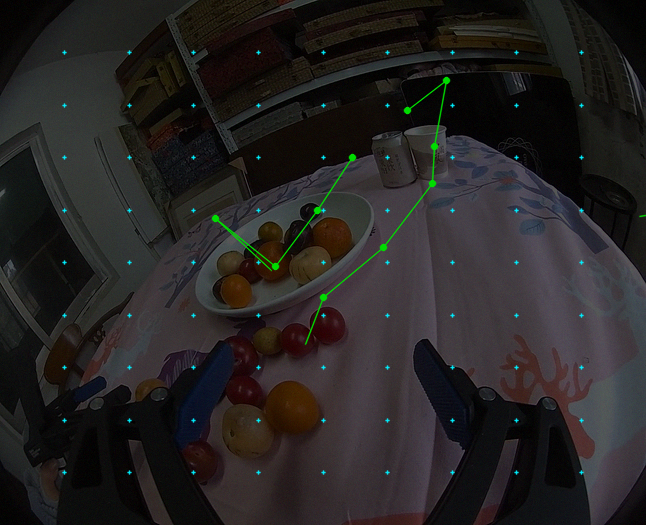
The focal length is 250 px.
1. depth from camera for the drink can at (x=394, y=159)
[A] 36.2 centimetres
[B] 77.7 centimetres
A
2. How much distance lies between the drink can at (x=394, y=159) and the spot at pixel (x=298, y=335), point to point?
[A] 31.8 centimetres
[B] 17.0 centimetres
A
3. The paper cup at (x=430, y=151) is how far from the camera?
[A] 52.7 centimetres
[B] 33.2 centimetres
B
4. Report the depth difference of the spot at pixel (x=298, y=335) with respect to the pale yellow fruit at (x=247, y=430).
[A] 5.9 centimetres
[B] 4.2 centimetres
A
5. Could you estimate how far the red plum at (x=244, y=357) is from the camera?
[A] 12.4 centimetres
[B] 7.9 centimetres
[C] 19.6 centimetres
C
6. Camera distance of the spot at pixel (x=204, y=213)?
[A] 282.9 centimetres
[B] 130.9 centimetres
B
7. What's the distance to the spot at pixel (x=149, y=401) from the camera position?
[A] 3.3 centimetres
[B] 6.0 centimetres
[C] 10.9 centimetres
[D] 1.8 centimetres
B
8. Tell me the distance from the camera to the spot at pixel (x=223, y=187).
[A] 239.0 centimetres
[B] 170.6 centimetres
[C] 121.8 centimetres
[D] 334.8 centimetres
C
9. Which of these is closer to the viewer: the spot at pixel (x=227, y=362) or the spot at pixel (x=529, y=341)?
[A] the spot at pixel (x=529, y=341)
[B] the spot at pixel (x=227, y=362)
B
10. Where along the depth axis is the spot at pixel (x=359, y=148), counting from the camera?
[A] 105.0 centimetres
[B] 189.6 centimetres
A
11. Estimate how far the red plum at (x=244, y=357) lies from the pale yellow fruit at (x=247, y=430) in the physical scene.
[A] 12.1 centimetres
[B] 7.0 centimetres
B
